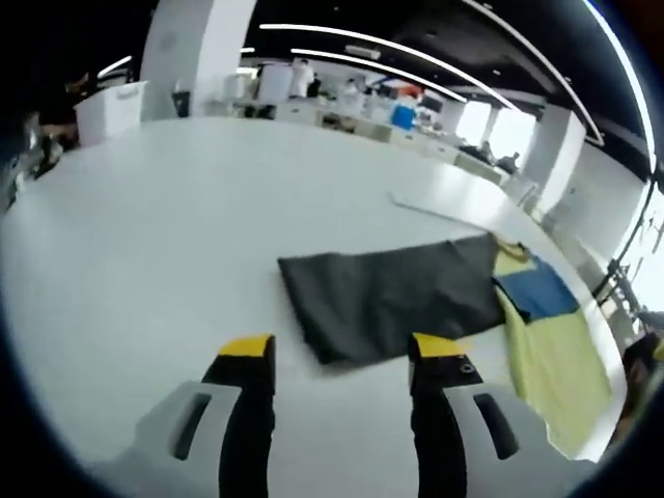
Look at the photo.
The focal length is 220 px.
Quick check: how far is the spot at (447, 271) from the spot at (396, 310)? Give it in centimetres. Roughly is fine.
10 cm
More than 10 cm between the camera and the spot at (309, 274)? Reply YES or NO.
YES
Which one is deeper in the image, the spot at (396, 310) or the spot at (488, 305)?
the spot at (488, 305)
Please determine how far apart the spot at (309, 274) and the spot at (327, 74) are. Give it in centimetres. Roughly is fine.
698 cm
50 cm — is the spot at (447, 271) closer than that to the camera? Reply YES or NO.
YES
Of the two, the spot at (327, 74) and the spot at (295, 73), which is closest to the camera?
the spot at (295, 73)
